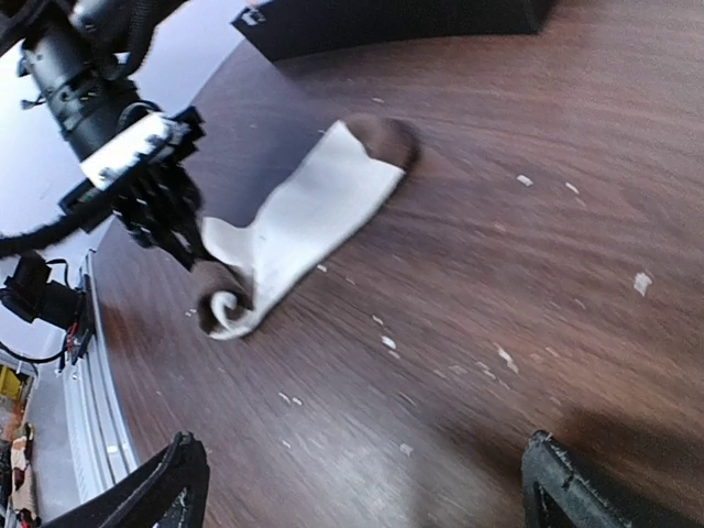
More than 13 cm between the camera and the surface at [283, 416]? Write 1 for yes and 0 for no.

1

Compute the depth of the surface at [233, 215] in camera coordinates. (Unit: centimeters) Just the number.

28.2

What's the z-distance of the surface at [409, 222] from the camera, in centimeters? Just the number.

17.5

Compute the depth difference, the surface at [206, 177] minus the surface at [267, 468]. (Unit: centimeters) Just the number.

20.2

